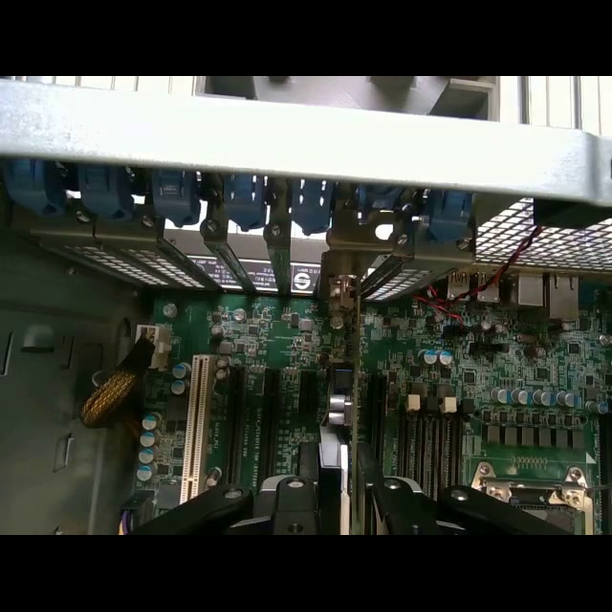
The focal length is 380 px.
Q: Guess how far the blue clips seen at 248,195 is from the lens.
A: 10.6 cm.
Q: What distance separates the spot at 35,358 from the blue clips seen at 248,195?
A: About 10.1 cm.
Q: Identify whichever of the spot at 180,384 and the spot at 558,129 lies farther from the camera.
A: The farther one is the spot at 180,384.
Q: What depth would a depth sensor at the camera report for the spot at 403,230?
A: About 12.2 cm.
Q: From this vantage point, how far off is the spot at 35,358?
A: I'd estimate 13.6 cm.
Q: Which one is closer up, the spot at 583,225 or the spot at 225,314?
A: Looks like the spot at 583,225.
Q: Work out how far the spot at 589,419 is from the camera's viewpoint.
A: Depth: 22.8 cm.
